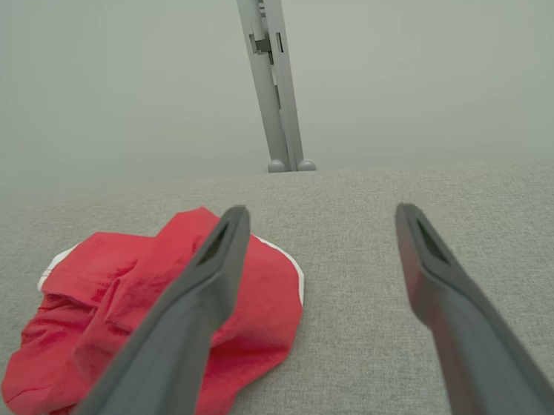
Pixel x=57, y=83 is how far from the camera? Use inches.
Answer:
32.0 in.
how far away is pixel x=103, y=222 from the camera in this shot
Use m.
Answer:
0.437 m.
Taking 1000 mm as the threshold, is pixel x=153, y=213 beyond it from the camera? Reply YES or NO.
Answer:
NO.
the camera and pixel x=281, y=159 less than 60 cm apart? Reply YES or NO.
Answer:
NO.
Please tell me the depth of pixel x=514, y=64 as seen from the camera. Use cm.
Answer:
59.0 cm.
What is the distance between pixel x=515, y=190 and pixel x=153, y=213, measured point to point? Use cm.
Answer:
39.6 cm.
